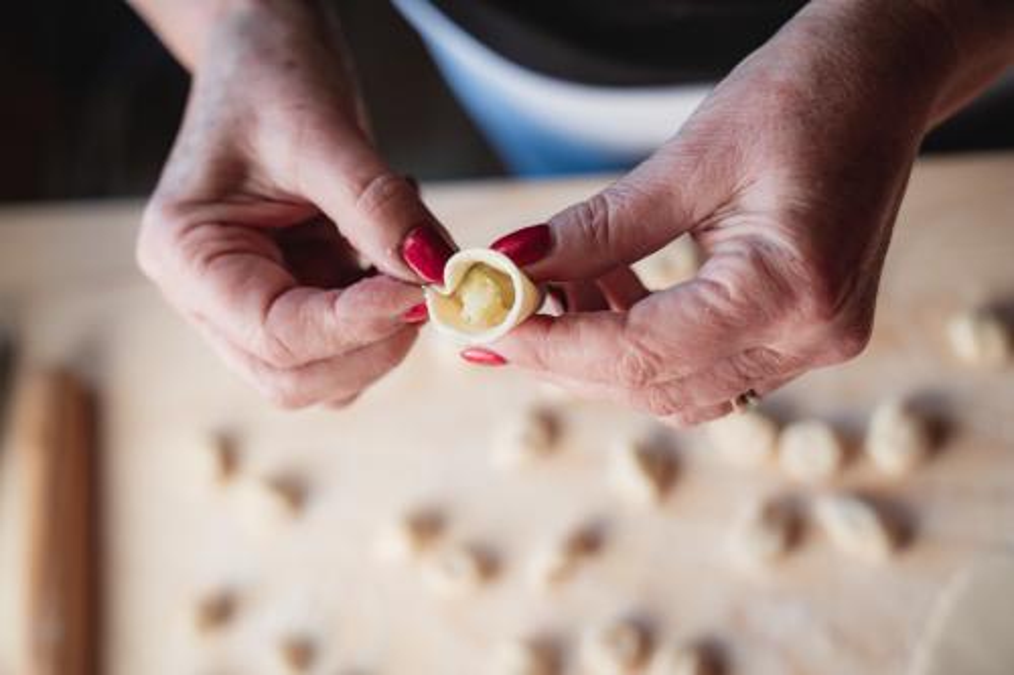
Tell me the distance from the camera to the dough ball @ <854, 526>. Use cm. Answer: 52.5
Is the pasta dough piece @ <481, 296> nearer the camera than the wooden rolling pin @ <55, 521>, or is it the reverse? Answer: pasta dough piece
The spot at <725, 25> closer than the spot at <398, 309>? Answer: Nope
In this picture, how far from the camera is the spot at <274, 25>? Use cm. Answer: 47.9
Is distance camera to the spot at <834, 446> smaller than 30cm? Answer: Nope
